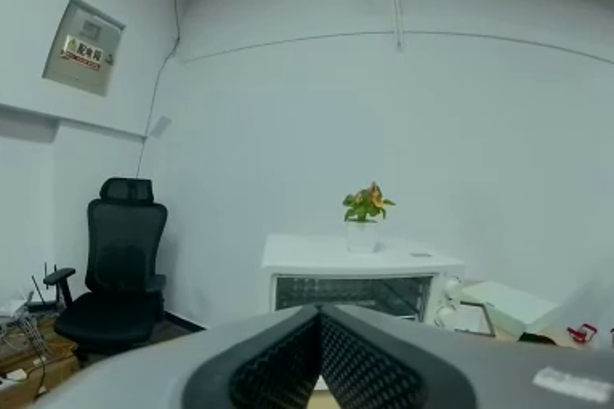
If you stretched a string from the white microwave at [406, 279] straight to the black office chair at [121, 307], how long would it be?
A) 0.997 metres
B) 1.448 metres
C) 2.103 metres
B
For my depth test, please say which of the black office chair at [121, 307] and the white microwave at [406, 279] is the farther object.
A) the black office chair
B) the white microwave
A
